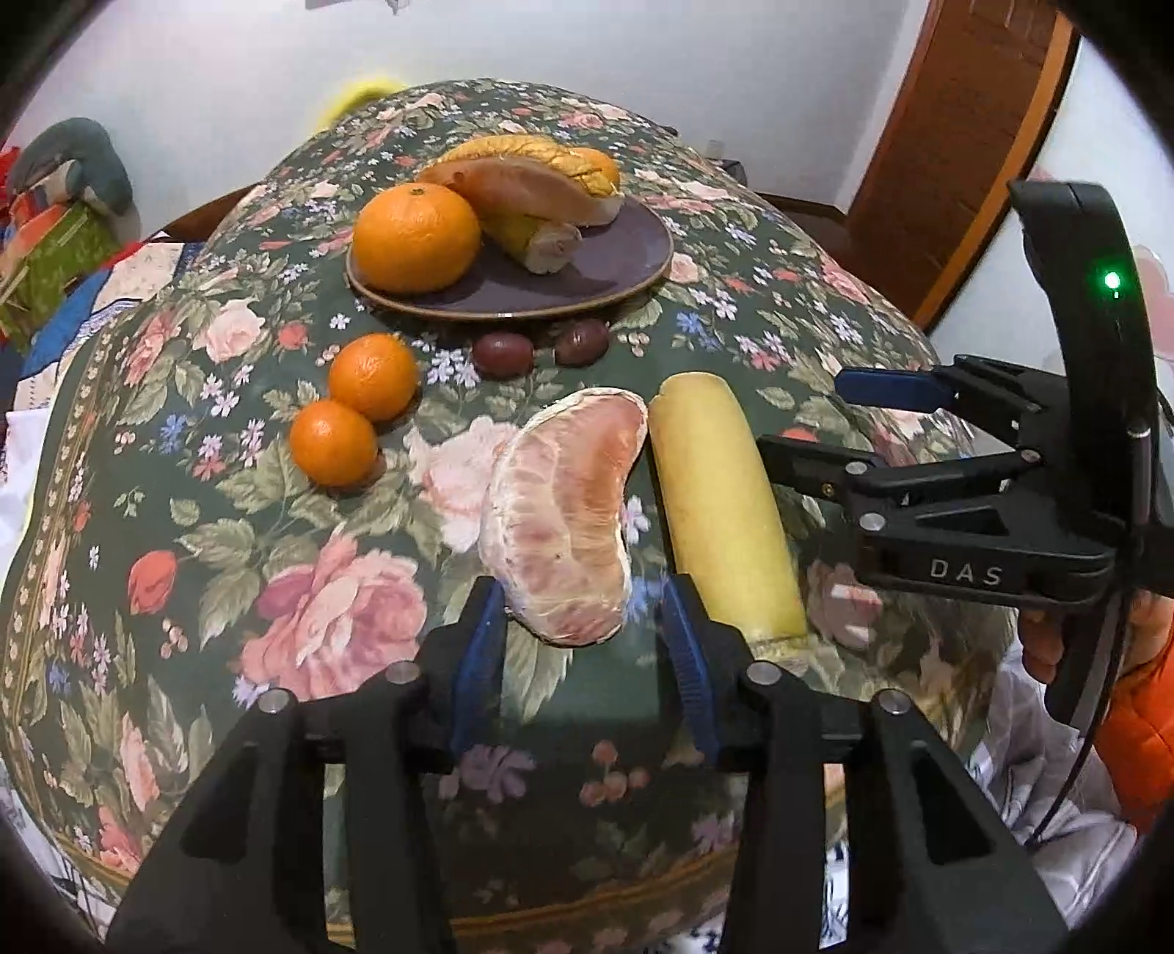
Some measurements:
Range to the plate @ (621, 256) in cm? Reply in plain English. It's 24 centimeters away.
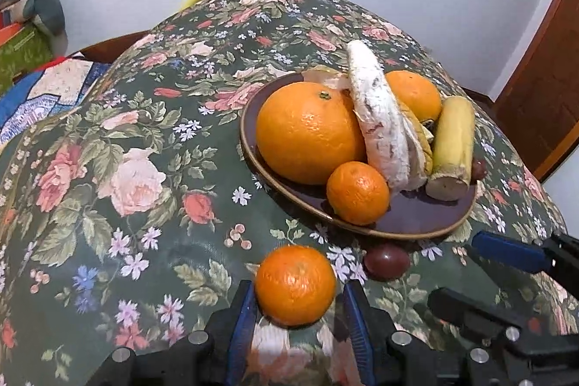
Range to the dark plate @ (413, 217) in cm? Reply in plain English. It's 16 centimeters away.
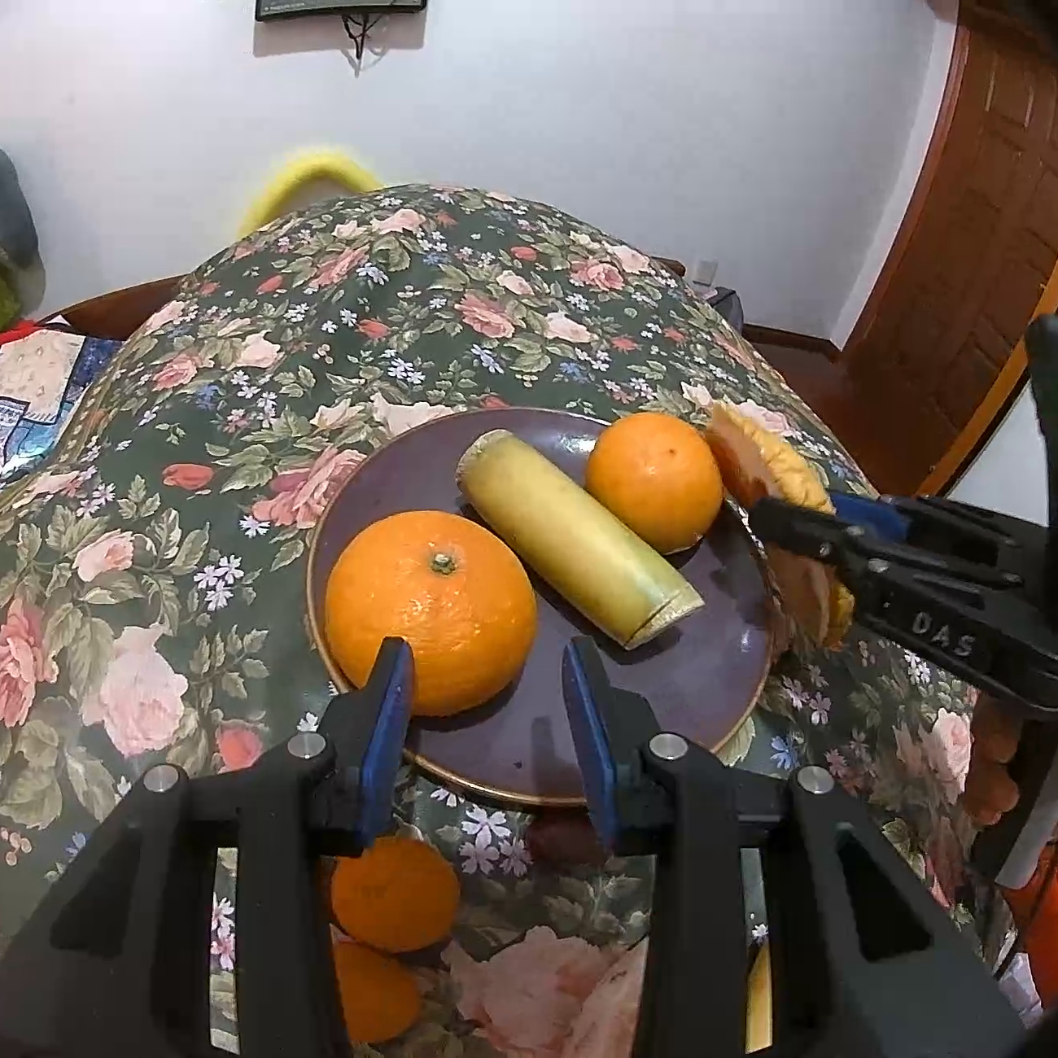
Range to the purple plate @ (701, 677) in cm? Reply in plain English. It's 18 centimeters away.
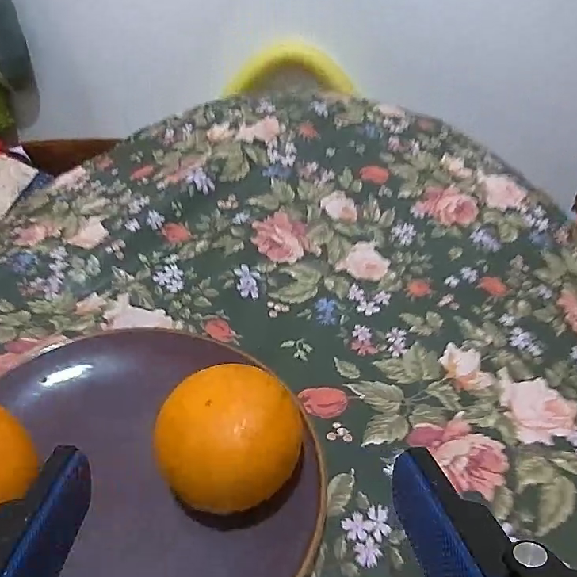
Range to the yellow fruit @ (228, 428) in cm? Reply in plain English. It's 19 centimeters away.
